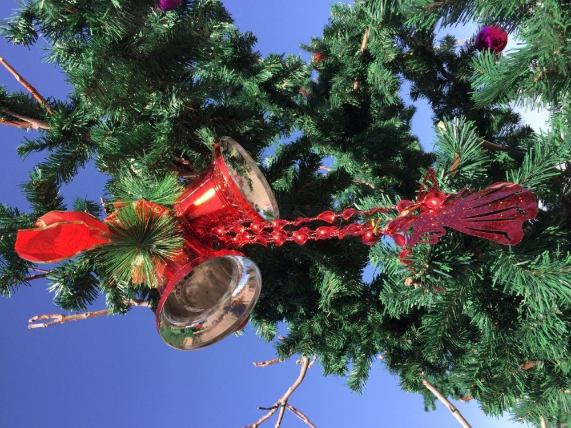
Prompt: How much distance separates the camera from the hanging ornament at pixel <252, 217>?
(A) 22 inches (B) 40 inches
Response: A

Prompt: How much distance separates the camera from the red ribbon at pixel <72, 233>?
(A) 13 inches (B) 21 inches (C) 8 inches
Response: B

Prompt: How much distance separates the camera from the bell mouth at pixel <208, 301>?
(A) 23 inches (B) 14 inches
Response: A

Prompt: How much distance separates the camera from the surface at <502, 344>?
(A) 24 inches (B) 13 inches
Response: A

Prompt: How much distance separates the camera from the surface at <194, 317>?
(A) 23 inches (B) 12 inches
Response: A

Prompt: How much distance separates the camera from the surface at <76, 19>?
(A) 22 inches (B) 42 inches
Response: A

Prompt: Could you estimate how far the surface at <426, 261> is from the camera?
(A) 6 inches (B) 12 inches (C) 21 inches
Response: C

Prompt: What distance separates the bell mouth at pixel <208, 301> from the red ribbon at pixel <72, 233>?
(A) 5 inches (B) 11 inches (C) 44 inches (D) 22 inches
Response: A

